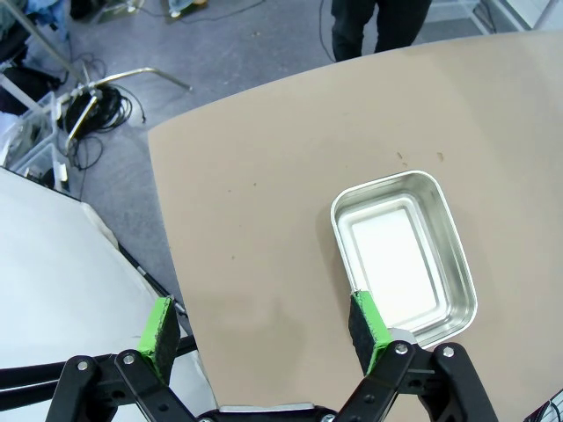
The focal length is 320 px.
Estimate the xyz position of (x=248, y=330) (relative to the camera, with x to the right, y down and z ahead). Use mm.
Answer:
(-31, 135, 366)

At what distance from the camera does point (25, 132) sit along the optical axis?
1662 mm

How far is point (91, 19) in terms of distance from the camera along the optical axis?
6.921 feet

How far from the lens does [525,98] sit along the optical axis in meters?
0.40

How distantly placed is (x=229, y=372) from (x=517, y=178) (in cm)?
47.8

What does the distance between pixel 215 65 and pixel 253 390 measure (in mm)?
1795

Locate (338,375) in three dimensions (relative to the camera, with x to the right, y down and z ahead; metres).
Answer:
(0.075, 0.186, 0.340)

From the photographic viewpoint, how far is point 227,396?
34.8 centimetres

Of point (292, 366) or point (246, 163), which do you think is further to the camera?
point (246, 163)

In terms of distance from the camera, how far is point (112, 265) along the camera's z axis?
1353 mm

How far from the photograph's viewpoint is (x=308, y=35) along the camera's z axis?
1.67 m

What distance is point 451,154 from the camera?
38.9 cm

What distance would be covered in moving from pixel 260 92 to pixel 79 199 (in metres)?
1.77

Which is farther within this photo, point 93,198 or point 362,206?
point 93,198

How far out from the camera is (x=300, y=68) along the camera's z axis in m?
1.62

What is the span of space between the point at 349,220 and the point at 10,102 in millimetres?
2341

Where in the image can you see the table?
(263, 201)

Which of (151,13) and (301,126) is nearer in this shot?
(301,126)
